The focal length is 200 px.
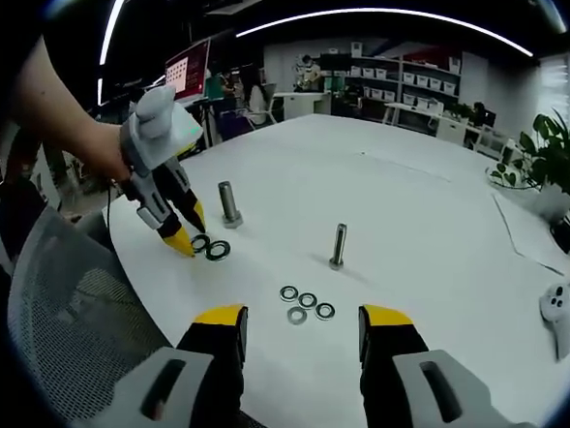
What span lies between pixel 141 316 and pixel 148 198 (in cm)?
13.9

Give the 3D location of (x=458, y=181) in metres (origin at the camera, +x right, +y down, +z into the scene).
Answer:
(0.459, -0.090, 0.394)

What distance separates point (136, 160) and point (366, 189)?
1.214 ft

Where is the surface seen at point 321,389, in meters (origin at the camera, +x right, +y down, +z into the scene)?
(0.028, 0.145, 0.120)

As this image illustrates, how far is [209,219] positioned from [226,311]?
0.823ft

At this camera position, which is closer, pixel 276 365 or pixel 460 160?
pixel 276 365

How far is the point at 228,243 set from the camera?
0.28 m

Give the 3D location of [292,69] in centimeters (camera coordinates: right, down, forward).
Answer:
(17.2, -423.1, 487.9)

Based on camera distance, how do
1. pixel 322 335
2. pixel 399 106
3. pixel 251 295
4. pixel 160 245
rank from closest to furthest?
pixel 322 335, pixel 251 295, pixel 160 245, pixel 399 106

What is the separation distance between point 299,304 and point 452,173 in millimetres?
563

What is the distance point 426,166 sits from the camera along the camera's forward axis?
470 millimetres

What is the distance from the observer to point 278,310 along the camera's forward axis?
0.623 feet

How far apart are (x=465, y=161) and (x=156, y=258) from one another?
3.168ft

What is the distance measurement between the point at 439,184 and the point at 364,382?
0.48m

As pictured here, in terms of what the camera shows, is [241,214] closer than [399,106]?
Yes

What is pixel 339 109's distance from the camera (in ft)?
13.20

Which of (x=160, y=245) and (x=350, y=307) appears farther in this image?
(x=160, y=245)

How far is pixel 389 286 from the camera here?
0.20m

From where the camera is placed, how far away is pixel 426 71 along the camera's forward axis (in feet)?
9.68

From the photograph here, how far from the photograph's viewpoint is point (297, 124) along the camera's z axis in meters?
0.88

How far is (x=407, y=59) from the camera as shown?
3.08 meters

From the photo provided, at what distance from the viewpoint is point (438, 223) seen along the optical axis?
273 mm

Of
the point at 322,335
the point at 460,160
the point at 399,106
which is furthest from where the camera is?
the point at 399,106
